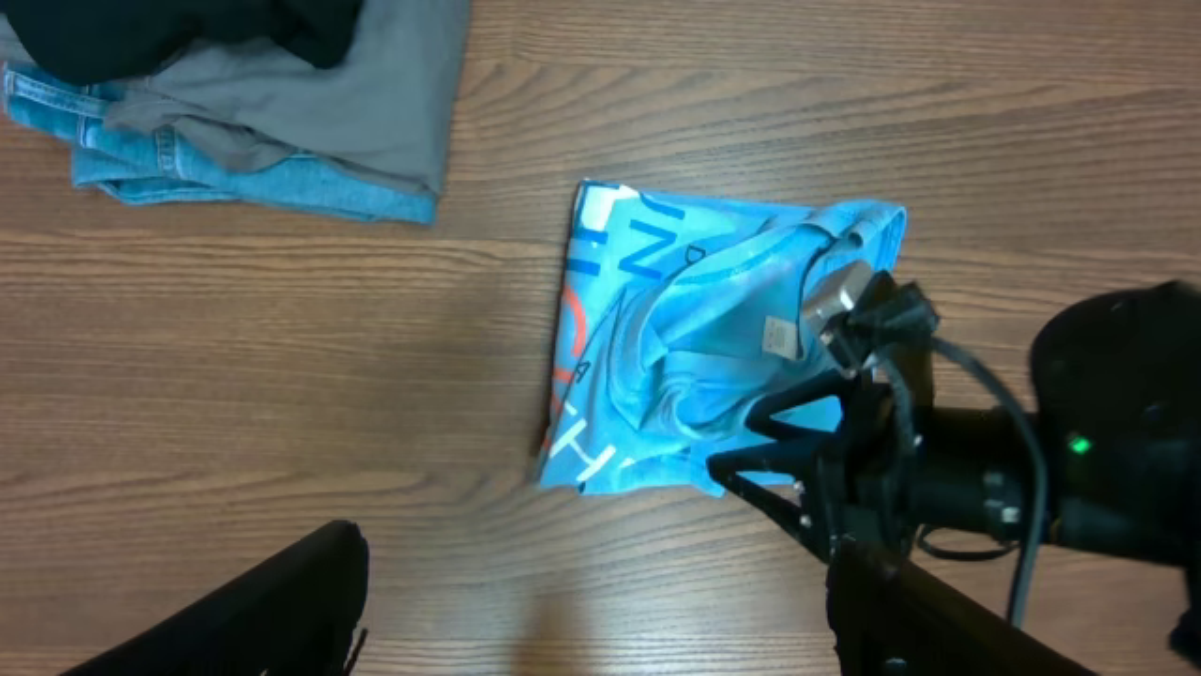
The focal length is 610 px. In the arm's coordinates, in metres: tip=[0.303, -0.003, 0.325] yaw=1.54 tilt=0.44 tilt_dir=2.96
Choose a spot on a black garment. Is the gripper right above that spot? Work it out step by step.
Black garment: pixel (98, 40)
Where the gripper would land: (566, 385)
Gap right in the image ≈ -0.234 m
Gap up in the image ≈ 0.175 m
Image right, in the arm's axes = (cos(yaw), sin(yaw)) = (cos(1.54), sin(1.54)) = (0.031, 1.000)
Image up, in the arm's axes = (-sin(yaw), cos(yaw)) = (-1.000, 0.031)
Move = gap right * image right + gap up * image up = -0.234 * (0.031, 1.000) + 0.175 * (-1.000, 0.031) = (-0.182, -0.229) m
Target = tip + move = (0.303, -0.003) + (-0.182, -0.229) = (0.121, -0.232) m
Length of the move = sqrt((-0.182)^2 + (-0.229)^2) = 0.293 m
Lined up (within 0.02 m)? 0.293 >= 0.02, so no
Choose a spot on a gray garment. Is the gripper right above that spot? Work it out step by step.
Gray garment: pixel (259, 109)
Where the gripper would land: (566, 385)
Gap right in the image ≈ -0.175 m
Gap up in the image ≈ 0.157 m
Image right, in the arm's axes = (cos(yaw), sin(yaw)) = (cos(1.54), sin(1.54)) = (0.031, 1.000)
Image up, in the arm's axes = (-sin(yaw), cos(yaw)) = (-1.000, 0.031)
Move = gap right * image right + gap up * image up = -0.175 * (0.031, 1.000) + 0.157 * (-1.000, 0.031) = (-0.162, -0.170) m
Target = tip + move = (0.303, -0.003) + (-0.162, -0.170) = (0.141, -0.173) m
Length of the move = sqrt((-0.162)^2 + (-0.170)^2) = 0.235 m
Lined up (within 0.02 m)? 0.235 >= 0.02, so no
